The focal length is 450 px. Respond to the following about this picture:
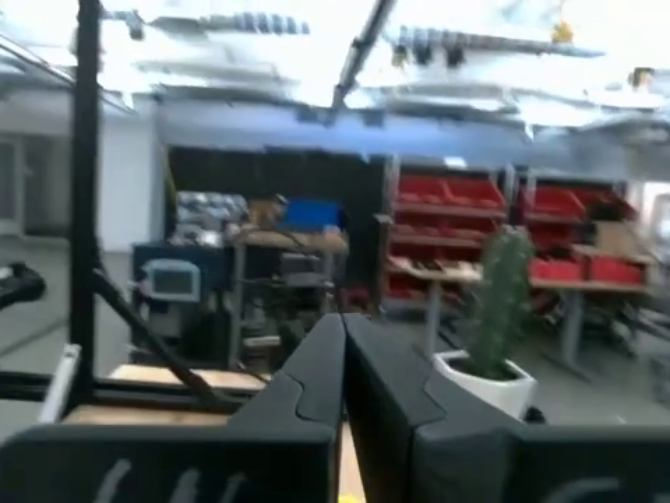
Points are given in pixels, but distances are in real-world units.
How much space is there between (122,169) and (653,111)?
4899mm

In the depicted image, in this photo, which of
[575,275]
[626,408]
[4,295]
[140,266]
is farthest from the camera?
[575,275]

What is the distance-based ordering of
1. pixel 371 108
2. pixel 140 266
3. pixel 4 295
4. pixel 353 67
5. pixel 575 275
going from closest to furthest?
pixel 4 295, pixel 140 266, pixel 575 275, pixel 353 67, pixel 371 108

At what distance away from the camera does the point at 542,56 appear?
3.83 metres

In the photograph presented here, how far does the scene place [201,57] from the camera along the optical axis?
152.56 inches

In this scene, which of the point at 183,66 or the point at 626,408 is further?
the point at 183,66

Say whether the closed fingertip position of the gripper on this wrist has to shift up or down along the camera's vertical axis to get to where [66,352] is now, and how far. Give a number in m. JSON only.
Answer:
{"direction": "down", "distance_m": 0.148}

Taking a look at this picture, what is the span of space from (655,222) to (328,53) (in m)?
2.79

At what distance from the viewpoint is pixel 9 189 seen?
153.78 inches

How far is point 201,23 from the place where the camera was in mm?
3489

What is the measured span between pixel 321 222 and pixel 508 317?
2299 mm

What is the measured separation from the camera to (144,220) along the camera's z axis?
4.12 m

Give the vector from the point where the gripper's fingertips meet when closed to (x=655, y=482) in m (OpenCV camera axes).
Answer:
(0.025, -0.001, -0.071)

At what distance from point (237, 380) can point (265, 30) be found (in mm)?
3389

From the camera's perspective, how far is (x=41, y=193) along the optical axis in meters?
3.95

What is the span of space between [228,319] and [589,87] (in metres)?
3.68

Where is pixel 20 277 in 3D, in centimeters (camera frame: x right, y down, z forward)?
(-60.5, 5.0, 81.5)

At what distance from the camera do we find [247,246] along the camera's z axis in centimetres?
259.5

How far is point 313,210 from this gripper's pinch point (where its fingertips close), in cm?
284.7

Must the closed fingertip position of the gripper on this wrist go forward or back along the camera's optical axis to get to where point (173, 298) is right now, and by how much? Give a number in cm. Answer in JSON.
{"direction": "forward", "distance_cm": 216.0}

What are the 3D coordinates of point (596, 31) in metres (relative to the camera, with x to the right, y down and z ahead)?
(1.962, -1.658, 3.594)

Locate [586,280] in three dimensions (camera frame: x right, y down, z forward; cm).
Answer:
(180.7, 20.8, 342.2)

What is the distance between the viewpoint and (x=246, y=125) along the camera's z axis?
13.851ft

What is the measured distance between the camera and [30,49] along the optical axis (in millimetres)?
3734

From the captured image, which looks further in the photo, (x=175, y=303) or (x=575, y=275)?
(x=575, y=275)

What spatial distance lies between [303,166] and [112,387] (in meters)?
3.30
